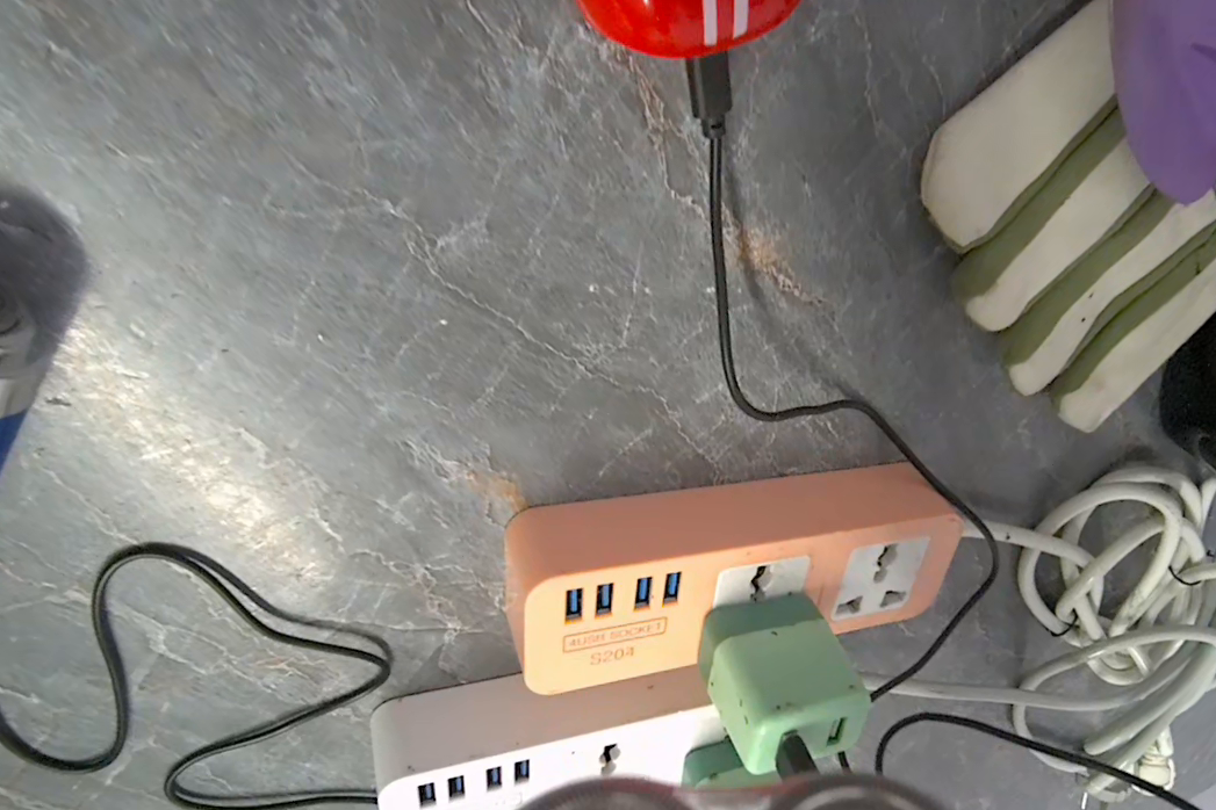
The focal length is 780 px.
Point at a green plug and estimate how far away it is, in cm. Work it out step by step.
Pixel: (785, 686)
Endpoints: (718, 708), (844, 652)
Apparent size = √((844 - 718)² + (708 - 652)²) = 138 px
Actual size ≈ 4.3 cm
Depth = focal length × actual size / apparent size = 780 × 4.3 / 138 = 24.3 cm
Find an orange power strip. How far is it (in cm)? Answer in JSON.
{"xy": [616, 570], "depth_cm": 23.2}
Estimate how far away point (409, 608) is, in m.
0.250
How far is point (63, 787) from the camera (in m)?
0.241
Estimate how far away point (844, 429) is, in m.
0.276
